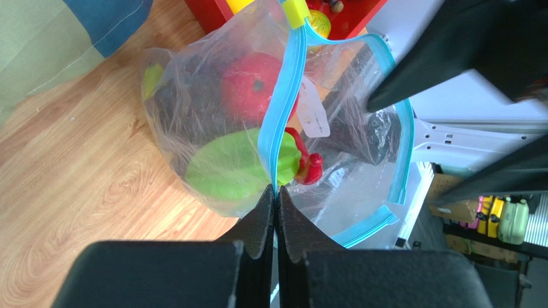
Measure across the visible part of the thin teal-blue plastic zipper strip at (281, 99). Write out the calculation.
Physical span: about 7.3 cm
Endpoints: (265, 170), (299, 27)
Span in pixels = sqrt((299 - 265)^2 + (170 - 27)^2) = 147 px
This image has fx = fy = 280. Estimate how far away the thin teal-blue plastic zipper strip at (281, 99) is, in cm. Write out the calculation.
Depth = focal length * physical span / span in pixels = 280 * 7.3 / 147 = 13.9 cm
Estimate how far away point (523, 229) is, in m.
3.072
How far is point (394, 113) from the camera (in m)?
0.219
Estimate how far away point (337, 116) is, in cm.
22.6
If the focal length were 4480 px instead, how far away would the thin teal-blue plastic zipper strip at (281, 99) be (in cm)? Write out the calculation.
Depth = focal length * physical span / span in pixels = 4480 * 7.3 / 147 = 222.5 cm
